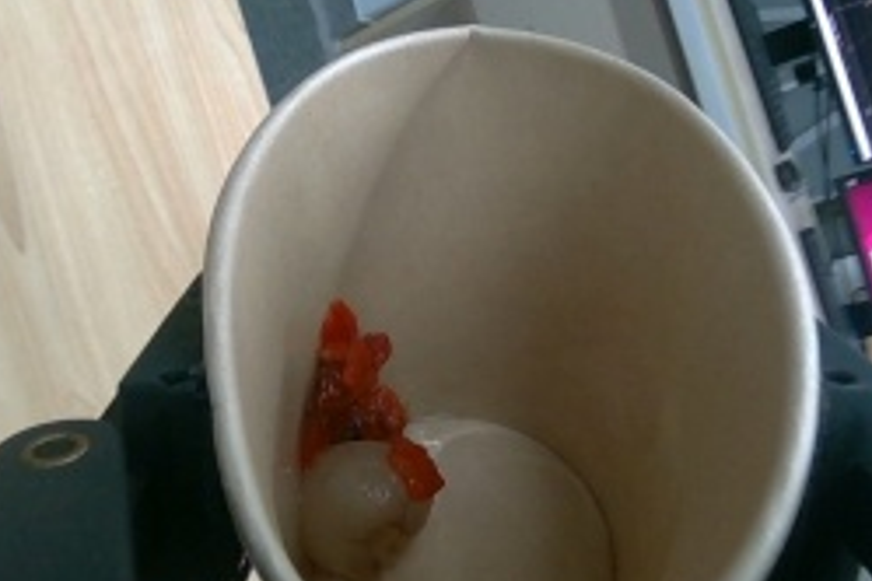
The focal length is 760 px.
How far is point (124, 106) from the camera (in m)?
0.383
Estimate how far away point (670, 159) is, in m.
0.092
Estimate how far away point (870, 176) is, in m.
1.489
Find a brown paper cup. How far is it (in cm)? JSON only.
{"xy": [488, 187], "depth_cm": 11.5}
